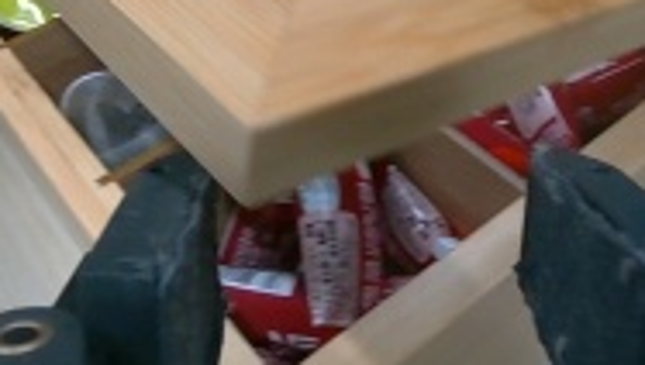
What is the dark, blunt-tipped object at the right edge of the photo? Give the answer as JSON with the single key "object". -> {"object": "gripper finger"}
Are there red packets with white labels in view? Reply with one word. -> Yes
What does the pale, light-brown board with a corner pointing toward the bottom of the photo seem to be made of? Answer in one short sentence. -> It seems to be made of wood.
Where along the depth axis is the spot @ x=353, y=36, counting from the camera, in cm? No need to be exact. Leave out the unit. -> 9
